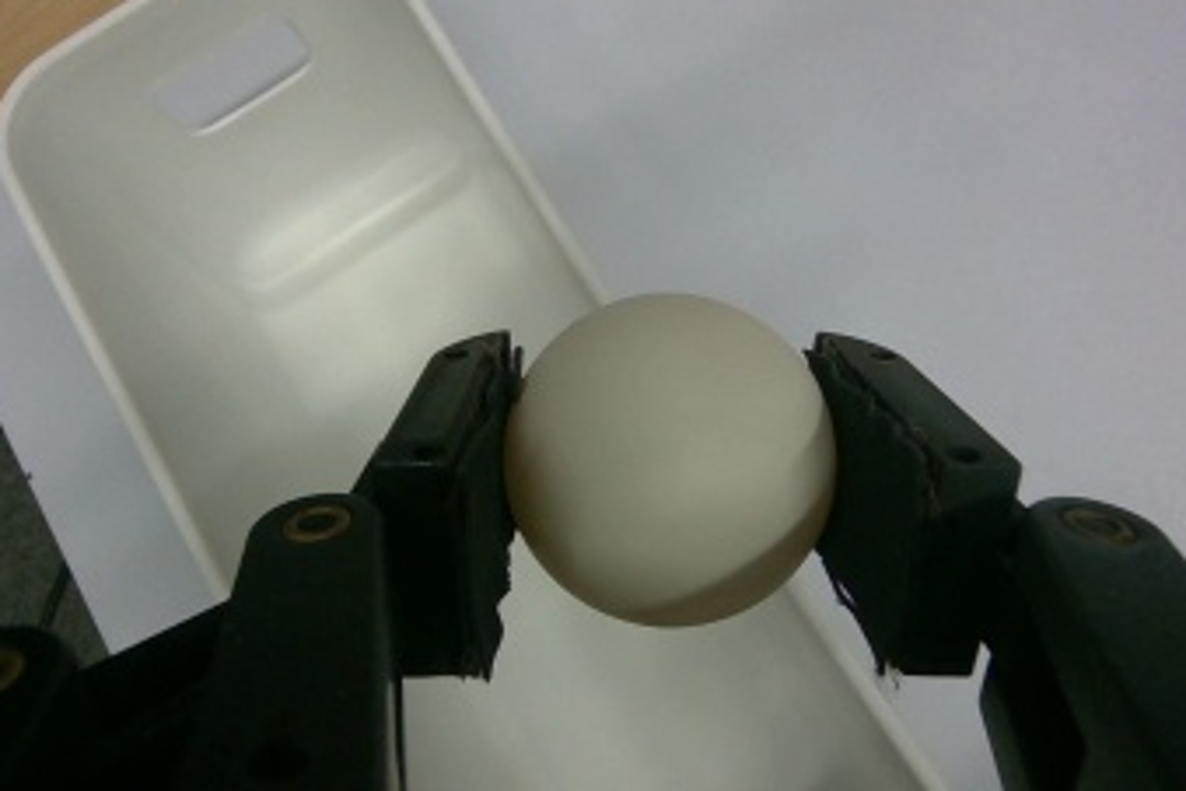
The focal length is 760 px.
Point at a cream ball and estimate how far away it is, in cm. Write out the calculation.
Location: (666, 460)
Endpoints: (671, 295), (671, 624)
Size in pixels = 624 - 295 = 329 px
Real size ≈ 4.1 cm
Distance = focal length · real size / size in pixels = 760 · 4.1 / 329 = 9.5 cm
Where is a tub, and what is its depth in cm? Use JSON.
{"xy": [288, 229], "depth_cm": 25.2}
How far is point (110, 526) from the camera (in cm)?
25.6
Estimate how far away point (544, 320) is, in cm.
24.4
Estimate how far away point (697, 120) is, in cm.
25.2
